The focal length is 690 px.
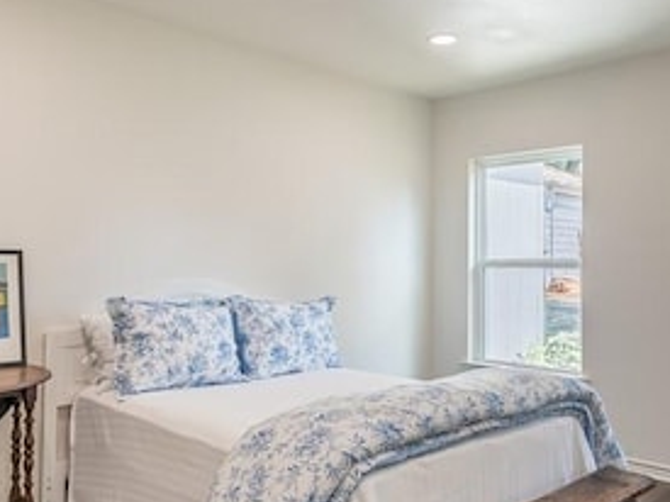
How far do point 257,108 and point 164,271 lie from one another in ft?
3.61

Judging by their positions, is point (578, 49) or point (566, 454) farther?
point (578, 49)

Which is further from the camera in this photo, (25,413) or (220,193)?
(220,193)

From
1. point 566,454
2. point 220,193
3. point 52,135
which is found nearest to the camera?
point 566,454

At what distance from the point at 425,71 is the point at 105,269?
2290 mm

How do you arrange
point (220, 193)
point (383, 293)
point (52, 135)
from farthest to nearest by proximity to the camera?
point (383, 293), point (220, 193), point (52, 135)

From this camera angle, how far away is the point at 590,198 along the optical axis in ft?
13.6

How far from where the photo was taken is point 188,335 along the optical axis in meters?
3.12

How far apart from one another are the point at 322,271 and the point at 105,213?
1.44 meters

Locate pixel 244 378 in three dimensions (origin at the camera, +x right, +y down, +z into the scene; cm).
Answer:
(-41, 60, 323)

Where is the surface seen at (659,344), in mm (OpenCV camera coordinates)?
(1848, 536, 3803)

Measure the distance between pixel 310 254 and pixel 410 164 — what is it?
1165 millimetres

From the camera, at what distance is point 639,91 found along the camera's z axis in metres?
3.92

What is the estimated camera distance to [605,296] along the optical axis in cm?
406

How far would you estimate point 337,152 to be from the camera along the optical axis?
14.5 ft

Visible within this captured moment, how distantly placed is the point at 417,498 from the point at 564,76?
315cm

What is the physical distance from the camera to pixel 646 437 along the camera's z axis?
383 cm

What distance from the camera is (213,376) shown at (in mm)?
3106

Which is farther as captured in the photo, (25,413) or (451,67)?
(451,67)

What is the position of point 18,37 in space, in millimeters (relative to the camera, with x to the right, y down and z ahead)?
(-1372, -926, 3098)

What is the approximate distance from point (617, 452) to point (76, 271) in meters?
2.52

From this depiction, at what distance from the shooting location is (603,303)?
4068 mm

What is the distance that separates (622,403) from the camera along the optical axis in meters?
3.96
